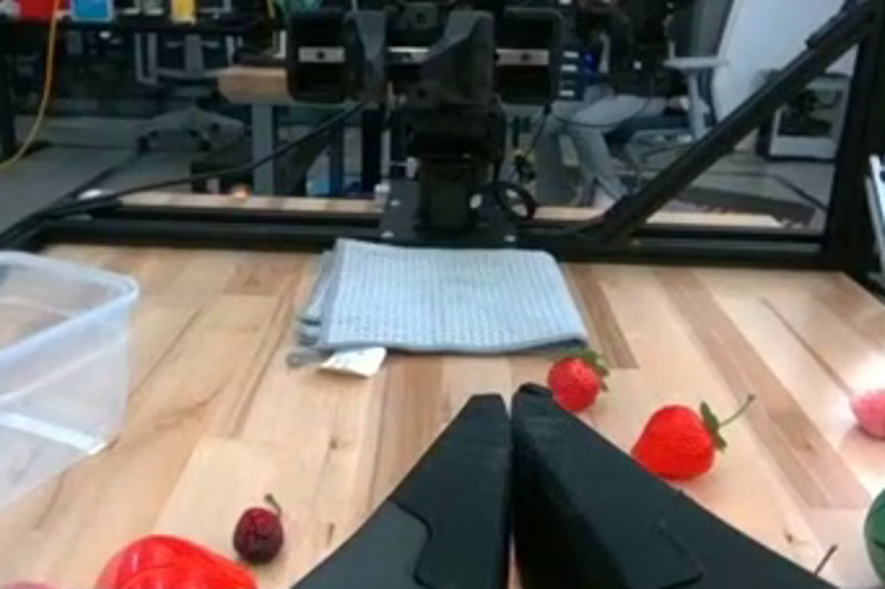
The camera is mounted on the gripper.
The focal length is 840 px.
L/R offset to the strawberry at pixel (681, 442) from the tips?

It's 12.0 centimetres to the right.

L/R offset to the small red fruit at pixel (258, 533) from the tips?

It's 8.5 centimetres to the left.

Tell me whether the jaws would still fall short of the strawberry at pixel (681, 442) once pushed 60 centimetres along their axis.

No

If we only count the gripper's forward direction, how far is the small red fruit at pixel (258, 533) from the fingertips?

Around 21.5 centimetres to go.

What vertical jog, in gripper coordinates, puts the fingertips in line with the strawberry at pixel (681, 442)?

Shift 16.8 centimetres down.

